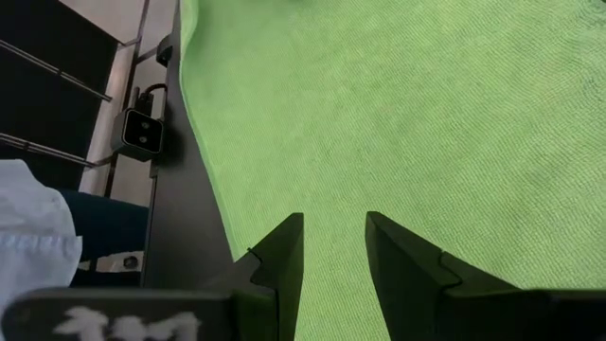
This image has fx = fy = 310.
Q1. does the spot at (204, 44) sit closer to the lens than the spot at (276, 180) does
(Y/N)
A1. N.

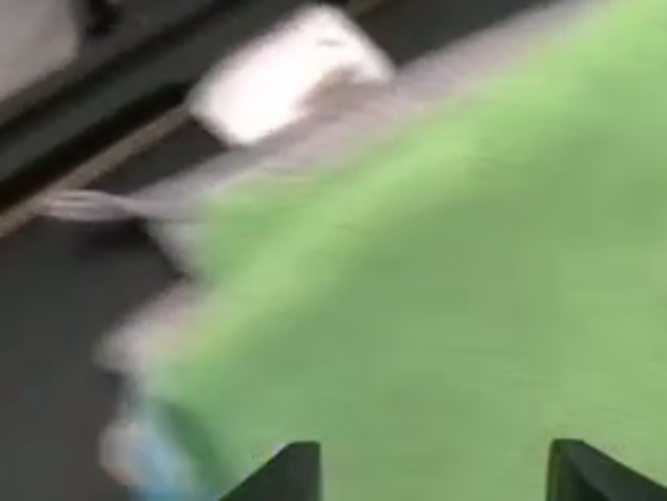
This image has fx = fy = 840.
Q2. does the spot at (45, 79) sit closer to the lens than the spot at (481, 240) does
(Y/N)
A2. N.

